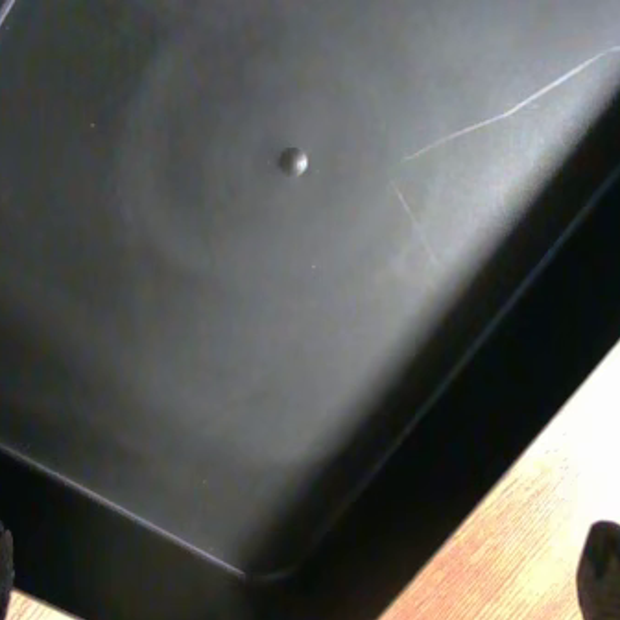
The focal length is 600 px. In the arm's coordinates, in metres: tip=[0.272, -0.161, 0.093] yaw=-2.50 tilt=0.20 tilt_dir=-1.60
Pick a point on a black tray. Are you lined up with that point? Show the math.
Black tray: at (115, 325)
Spot straight below the gripper: (253, 356)
Gap right in the picture ≈ -0.042 m
Gap up in the picture ≈ 0.010 m
Picture right, in the arm's axes = (cos(yaw), sin(yaw)) = (cos(-2.50), sin(-2.50)) = (-0.801, -0.598)
Picture up, in the arm's axes = (-sin(yaw), cos(yaw)) = (0.598, -0.801)
Move = gap right × picture right + gap up × picture up = -0.042 × (-0.801, -0.598) + 0.010 × (0.598, -0.801) = (0.040, 0.017) m
Target = tip + move = (0.272, -0.161) + (0.040, 0.017) = (0.312, -0.144) m
Length of the move = √(0.040² + 0.017²) = 0.043 m
Lined up (within 0.02 m)? 0.043 ≥ 0.02, so no
